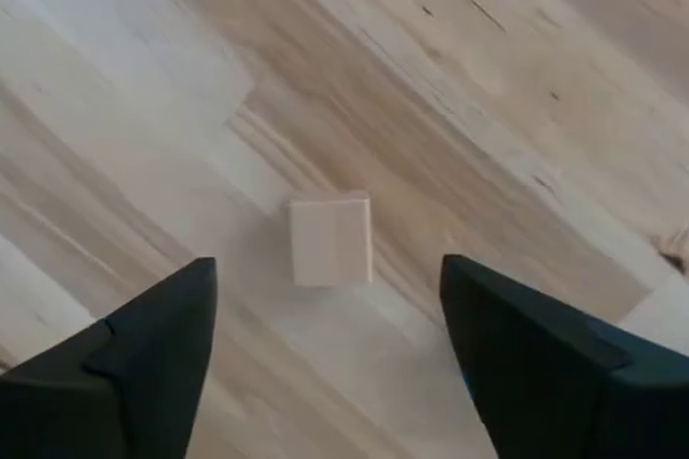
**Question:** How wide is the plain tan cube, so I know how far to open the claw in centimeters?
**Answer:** 3 centimetres.

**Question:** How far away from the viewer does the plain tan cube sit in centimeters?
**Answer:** 17 centimetres.

